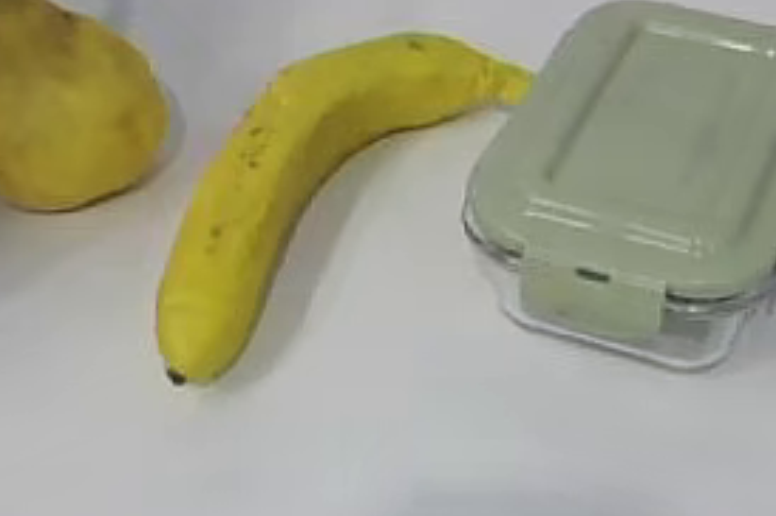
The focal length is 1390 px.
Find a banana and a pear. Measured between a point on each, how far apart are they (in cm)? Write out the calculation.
Banana: pixel (329, 106), depth ≈ 50.0 cm
Pear: pixel (60, 114), depth ≈ 47.5 cm
Difference across the image ≈ 8.9 cm
Depth difference = 50.0 − 47.5 = 2.5 cm
Straight-line distance = √(difference across the image² + depth difference²) = √(8.9² + 2.5²) = 9.2 cm
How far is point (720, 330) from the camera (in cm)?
42.8
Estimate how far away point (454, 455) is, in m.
0.44
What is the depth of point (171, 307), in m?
0.44
